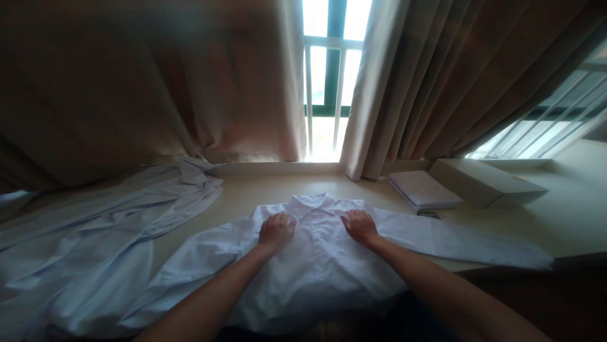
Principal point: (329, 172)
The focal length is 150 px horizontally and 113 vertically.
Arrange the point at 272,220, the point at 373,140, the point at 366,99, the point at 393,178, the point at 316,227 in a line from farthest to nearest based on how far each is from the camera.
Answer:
the point at 393,178, the point at 373,140, the point at 366,99, the point at 316,227, the point at 272,220

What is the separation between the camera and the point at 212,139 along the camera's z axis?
0.68 m

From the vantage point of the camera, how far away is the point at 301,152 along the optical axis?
2.674 ft

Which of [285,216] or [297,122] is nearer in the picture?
[285,216]

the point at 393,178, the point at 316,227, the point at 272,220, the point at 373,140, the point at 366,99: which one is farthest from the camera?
the point at 393,178

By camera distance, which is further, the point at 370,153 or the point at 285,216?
the point at 370,153

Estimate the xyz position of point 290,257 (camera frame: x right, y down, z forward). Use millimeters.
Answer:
(-104, 306, 405)

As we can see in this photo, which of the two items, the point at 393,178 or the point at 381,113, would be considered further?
the point at 393,178

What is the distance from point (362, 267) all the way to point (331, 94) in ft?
2.75

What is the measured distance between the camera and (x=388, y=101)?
0.53 meters

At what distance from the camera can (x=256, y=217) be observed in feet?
1.70

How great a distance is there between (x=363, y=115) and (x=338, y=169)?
35.5 centimetres

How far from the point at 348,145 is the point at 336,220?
0.43 metres

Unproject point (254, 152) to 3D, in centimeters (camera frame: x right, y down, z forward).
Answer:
(-38.5, -13.3, 77.4)

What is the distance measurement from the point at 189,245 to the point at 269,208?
0.809 ft

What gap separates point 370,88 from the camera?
1.710 feet

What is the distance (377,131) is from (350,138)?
0.403ft

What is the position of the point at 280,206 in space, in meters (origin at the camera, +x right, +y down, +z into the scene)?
(-0.189, 0.176, 0.585)

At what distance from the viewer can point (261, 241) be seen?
39.3cm

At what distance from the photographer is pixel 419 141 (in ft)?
2.60

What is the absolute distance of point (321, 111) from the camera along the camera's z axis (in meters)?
0.76

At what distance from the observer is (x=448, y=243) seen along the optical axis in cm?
47.0

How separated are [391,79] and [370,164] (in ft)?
1.35
